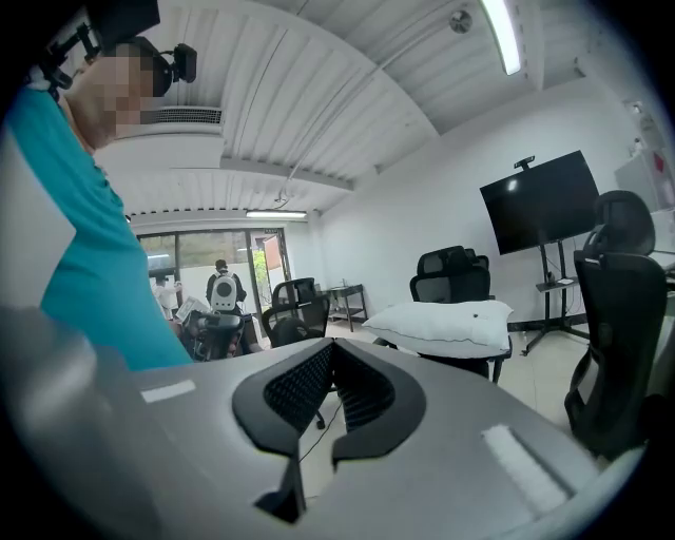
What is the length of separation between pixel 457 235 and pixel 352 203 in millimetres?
2066

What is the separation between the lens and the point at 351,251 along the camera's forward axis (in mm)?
3314

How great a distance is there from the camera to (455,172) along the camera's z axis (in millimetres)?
1639

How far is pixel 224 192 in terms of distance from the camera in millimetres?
2379

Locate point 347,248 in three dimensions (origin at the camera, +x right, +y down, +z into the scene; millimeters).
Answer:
(221, -382, 3397)

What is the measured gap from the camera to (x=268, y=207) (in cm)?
336.2

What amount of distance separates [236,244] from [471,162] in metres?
4.613

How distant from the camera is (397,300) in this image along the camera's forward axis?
2.597 m

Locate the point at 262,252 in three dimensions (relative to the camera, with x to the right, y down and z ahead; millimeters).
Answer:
(-1895, -342, 3797)

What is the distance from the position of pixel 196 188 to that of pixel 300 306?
2.818 metres

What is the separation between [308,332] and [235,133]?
2.262 meters

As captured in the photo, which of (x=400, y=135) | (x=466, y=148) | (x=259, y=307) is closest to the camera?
(x=466, y=148)

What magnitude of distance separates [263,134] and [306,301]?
2015 mm

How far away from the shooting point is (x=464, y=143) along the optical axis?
4.718 feet

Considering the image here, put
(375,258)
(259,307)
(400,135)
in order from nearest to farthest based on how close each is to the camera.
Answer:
(400,135), (375,258), (259,307)

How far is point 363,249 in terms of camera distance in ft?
10.042

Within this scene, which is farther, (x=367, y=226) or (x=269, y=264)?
(x=269, y=264)

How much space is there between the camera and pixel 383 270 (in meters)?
2.760

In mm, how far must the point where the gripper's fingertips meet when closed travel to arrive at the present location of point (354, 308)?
3263

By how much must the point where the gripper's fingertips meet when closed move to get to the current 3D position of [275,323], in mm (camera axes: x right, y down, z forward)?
(-359, 288, 779)

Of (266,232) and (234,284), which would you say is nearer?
(234,284)

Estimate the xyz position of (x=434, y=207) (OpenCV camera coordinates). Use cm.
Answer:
(135.3, -82.4, 195.7)

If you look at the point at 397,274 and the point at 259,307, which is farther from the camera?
the point at 259,307

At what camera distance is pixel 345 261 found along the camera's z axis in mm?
3478

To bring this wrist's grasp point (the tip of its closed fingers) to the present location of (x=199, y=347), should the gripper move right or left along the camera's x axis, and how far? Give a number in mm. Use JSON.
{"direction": "left", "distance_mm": 302}

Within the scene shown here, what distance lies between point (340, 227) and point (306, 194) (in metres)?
1.023

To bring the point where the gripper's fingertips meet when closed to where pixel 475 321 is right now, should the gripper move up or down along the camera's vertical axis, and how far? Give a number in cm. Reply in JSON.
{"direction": "down", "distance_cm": 13.2}
